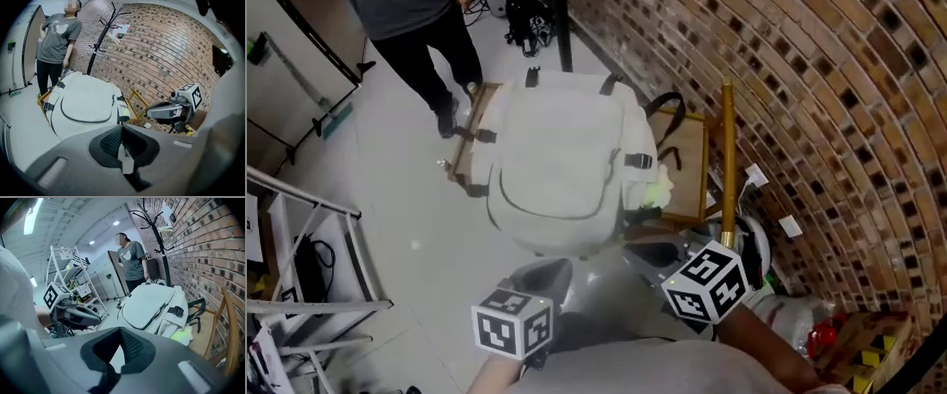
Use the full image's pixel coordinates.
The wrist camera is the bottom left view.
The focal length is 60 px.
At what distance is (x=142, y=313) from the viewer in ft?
0.868

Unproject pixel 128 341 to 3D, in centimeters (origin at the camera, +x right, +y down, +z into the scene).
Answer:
(0.9, 6.9, 8.0)

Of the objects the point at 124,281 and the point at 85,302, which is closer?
the point at 85,302

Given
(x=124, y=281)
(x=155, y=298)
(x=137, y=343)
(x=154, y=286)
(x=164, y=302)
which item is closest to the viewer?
(x=137, y=343)

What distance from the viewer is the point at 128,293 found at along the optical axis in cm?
247.7

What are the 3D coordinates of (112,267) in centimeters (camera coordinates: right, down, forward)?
(-35.2, -99.4, 198.5)

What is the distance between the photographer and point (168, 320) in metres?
0.171

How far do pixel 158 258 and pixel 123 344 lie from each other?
252.8cm

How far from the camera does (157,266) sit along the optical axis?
2.164 metres

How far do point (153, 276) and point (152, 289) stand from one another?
2.477 meters

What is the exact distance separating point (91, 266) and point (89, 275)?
0.406 metres

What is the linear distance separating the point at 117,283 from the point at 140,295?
1.919m

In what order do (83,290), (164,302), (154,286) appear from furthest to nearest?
(83,290)
(154,286)
(164,302)

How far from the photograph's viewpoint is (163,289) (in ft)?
0.920

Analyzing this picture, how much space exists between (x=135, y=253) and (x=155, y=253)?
5.860 ft

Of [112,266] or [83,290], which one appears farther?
[112,266]

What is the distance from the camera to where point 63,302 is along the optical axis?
0.126 m

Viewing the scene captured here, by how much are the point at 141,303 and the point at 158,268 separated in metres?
2.576

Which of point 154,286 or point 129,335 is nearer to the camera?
point 129,335

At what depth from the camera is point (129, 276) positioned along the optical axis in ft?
3.403

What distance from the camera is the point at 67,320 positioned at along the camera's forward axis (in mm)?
131

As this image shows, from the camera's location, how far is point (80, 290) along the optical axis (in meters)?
1.046

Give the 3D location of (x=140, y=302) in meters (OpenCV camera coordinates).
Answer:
(0.098, 0.037, 0.325)
